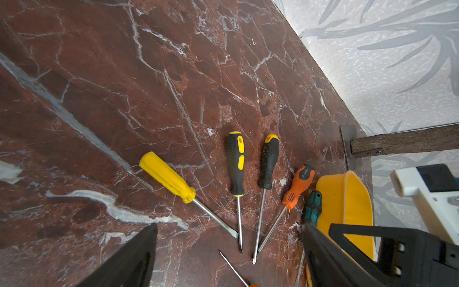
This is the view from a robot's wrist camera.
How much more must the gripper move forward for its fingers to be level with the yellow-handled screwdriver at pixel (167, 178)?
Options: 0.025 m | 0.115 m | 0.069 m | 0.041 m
0.069 m
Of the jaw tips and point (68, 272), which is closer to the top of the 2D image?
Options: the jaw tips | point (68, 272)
the jaw tips
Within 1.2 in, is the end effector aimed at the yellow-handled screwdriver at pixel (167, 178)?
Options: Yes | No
No
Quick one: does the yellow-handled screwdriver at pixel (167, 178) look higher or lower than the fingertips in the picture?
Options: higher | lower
higher
